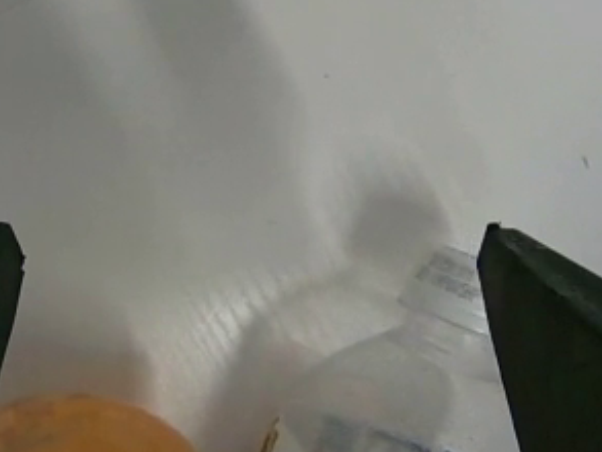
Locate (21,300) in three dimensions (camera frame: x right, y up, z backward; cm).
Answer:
(-7.7, -2.0, -22.1)

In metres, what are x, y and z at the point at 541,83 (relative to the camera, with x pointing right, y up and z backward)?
(0.075, 0.045, -0.249)

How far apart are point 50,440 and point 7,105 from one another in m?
0.088

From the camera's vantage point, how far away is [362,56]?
9.26 inches

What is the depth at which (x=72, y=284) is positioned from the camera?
22.4cm

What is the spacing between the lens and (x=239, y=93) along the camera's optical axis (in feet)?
0.748

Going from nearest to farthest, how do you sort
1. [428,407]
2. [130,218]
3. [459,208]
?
[428,407] < [130,218] < [459,208]

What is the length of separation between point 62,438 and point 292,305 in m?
0.074

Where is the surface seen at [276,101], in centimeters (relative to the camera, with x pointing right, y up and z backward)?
(-0.7, 3.6, -23.1)

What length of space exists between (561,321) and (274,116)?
0.444 ft

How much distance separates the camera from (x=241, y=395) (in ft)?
0.786

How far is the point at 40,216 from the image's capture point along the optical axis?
220mm

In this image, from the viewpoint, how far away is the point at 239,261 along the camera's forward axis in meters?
0.234

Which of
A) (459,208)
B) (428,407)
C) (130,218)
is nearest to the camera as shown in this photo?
(428,407)

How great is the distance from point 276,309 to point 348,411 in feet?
0.154

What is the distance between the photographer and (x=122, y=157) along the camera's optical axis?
223 millimetres

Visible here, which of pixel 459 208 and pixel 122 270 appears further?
pixel 459 208

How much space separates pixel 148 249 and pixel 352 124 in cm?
6.9

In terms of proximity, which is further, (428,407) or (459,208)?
(459,208)

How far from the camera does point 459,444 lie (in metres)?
0.195

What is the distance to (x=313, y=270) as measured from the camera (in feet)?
0.787

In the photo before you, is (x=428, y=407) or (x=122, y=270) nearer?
(x=428, y=407)

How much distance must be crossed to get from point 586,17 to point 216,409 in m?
0.165
